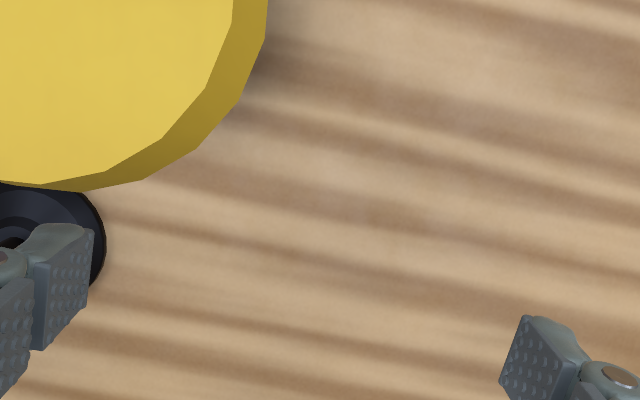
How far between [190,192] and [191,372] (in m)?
0.155

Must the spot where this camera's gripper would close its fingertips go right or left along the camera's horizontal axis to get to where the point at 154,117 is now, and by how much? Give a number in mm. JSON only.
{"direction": "left", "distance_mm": 23}

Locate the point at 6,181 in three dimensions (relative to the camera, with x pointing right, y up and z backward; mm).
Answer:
(-52, 3, -88)

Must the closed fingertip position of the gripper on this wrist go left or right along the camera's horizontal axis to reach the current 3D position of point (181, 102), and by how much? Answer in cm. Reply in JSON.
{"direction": "left", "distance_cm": 1.8}

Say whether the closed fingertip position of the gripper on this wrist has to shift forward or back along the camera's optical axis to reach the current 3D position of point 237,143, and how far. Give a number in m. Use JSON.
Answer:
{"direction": "forward", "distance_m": 0.267}

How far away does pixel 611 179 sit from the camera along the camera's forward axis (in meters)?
0.426

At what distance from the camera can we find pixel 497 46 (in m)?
0.403

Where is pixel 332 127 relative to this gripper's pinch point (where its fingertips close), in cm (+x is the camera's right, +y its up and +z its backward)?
(1.3, 8.6, -26.6)

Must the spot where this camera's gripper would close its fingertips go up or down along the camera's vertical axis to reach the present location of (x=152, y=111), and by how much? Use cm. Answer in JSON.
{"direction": "up", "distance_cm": 4.4}

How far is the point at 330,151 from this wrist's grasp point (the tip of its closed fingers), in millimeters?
279

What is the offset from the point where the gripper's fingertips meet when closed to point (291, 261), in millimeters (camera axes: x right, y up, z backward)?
(-20, -20, -287)

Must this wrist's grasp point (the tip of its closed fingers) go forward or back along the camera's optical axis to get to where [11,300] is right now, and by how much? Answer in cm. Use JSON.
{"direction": "back", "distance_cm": 4.5}

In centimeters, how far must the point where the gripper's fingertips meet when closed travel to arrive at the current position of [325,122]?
28.0

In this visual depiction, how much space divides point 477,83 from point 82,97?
0.368 m

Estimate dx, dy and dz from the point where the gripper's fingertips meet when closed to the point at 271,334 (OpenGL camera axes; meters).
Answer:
(-0.037, -0.082, -0.300)

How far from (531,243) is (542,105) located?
0.362 feet

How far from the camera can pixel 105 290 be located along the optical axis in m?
0.436

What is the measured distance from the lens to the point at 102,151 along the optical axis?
0.085 metres

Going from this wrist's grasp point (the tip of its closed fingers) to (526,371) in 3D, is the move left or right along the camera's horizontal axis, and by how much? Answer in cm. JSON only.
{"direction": "right", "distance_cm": 5.7}

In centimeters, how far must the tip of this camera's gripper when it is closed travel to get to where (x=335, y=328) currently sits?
31.0
